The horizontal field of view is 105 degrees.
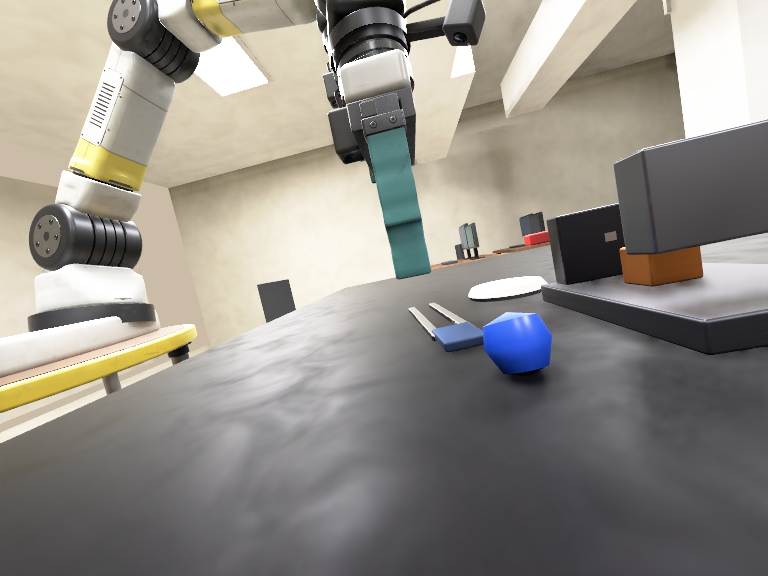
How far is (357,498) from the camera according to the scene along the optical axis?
100mm

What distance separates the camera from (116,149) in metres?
0.518

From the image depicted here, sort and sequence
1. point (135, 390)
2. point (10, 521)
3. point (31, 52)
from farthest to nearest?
point (31, 52), point (135, 390), point (10, 521)

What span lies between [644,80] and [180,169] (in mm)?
7623

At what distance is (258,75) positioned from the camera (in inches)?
121.62

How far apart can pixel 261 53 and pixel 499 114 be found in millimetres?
3758

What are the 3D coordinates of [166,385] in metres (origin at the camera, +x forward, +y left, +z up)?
(0.304, 0.225, -0.101)

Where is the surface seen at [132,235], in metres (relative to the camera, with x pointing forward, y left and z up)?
(0.585, 0.501, 0.105)

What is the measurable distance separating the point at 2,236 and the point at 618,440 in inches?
259.52

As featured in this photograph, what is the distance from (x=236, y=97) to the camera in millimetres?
3420

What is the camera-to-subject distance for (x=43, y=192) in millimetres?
4555

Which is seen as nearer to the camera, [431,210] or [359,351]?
[359,351]

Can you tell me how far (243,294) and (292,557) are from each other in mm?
6158

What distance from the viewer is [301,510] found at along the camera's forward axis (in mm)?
100

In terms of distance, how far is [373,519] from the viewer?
0.090 m

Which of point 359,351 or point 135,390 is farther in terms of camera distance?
point 135,390

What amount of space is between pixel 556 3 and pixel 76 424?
142.08 inches

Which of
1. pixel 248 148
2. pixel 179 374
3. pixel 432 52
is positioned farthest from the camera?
pixel 248 148

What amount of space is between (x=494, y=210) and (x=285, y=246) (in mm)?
3792

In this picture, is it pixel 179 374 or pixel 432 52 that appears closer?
pixel 179 374

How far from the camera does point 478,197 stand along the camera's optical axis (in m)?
5.046

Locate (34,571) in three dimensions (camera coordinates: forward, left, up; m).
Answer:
(0.098, 0.117, -0.095)

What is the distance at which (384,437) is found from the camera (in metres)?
0.131
